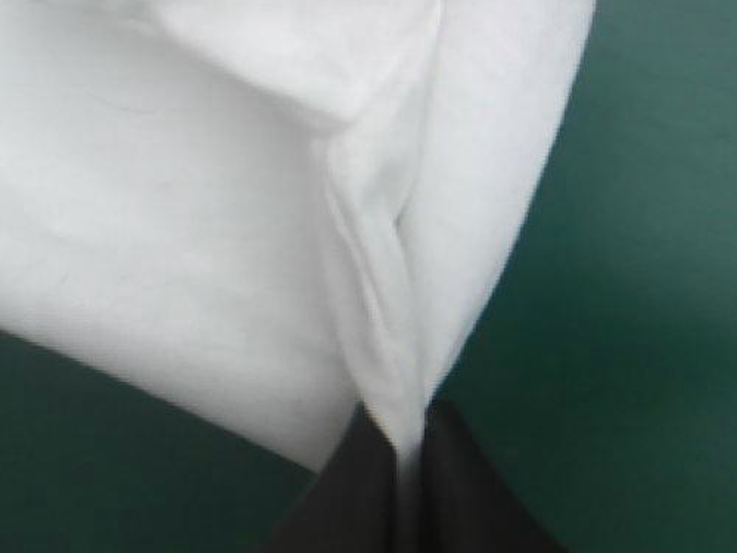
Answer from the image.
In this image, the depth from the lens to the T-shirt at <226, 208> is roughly thirteen centimetres.
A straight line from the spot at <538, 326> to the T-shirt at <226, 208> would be six centimetres long.
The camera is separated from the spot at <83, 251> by fourteen centimetres.
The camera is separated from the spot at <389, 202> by twelve centimetres.
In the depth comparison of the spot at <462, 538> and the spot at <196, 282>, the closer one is the spot at <462, 538>.
